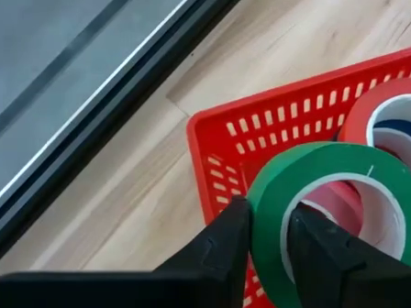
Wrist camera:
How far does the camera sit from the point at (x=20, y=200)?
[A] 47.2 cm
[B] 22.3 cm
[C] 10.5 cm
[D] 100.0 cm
B
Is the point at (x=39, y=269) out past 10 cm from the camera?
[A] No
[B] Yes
B
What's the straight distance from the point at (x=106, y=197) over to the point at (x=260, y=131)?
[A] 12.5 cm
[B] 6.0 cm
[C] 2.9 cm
A
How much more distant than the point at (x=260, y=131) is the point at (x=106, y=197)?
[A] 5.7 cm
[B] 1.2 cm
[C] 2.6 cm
A
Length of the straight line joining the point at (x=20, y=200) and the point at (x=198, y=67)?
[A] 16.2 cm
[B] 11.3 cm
A
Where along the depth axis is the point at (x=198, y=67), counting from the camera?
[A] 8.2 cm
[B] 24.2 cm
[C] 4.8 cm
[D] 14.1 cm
B
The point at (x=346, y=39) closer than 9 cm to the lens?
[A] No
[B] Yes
A
